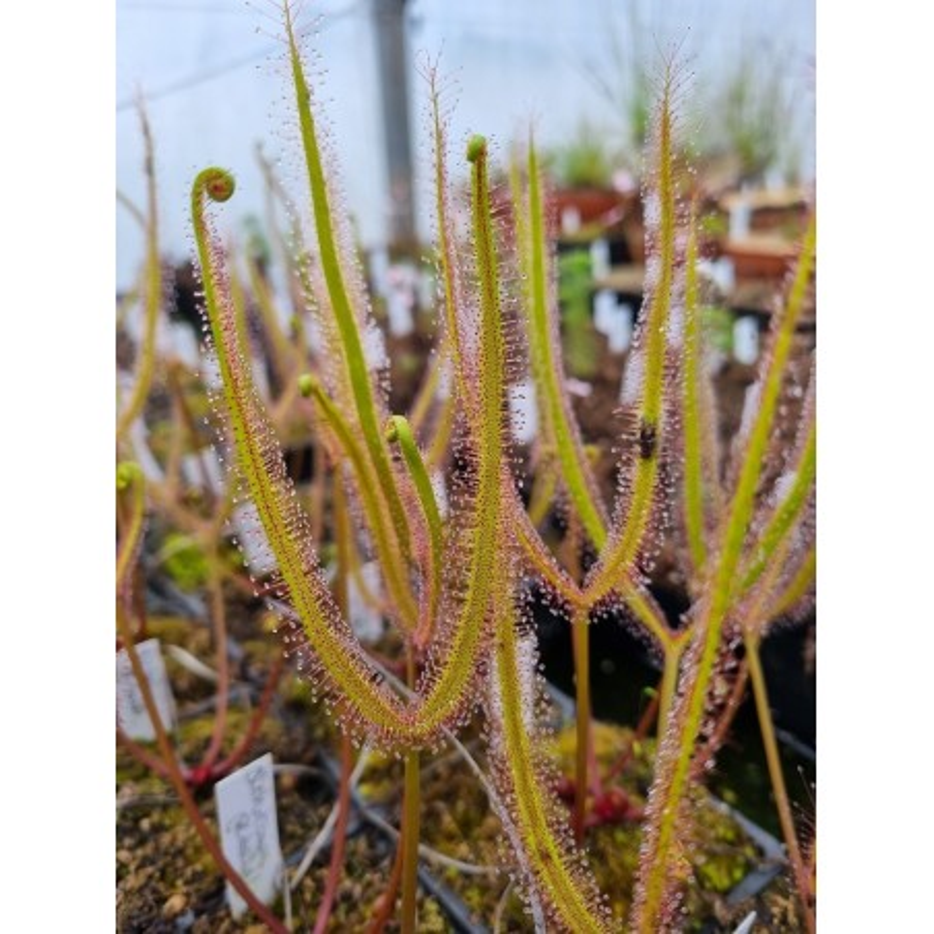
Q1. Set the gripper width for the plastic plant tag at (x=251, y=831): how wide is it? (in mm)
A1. 16 mm

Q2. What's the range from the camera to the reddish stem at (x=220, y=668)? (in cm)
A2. 46.7 cm

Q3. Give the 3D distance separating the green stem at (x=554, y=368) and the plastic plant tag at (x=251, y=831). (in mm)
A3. 158 mm

